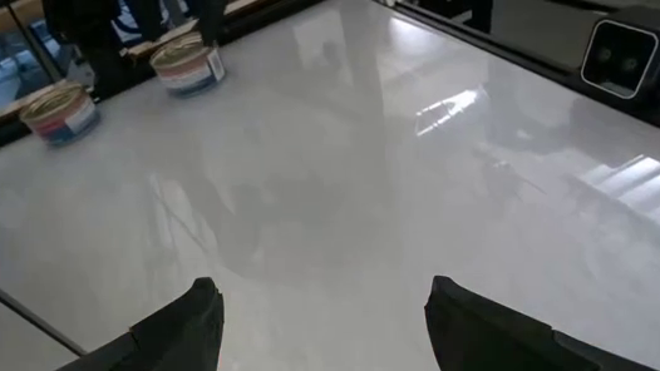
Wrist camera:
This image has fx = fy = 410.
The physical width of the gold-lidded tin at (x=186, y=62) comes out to 74 millimetres.
